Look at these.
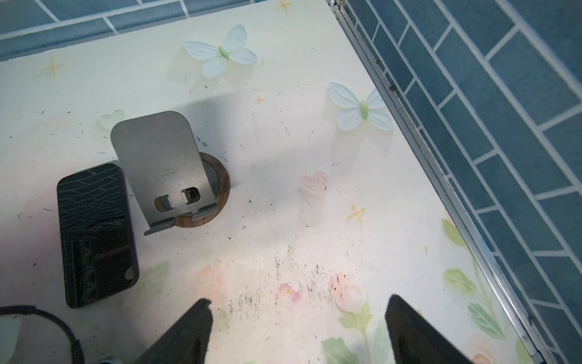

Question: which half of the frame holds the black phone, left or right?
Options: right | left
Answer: left

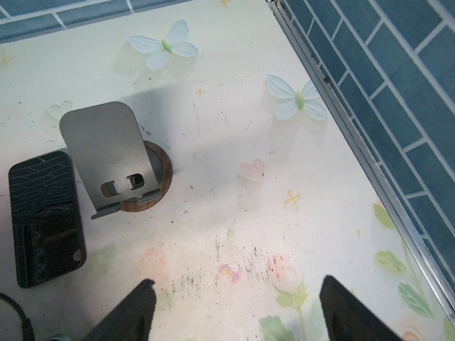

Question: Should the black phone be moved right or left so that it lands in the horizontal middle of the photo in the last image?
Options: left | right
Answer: right

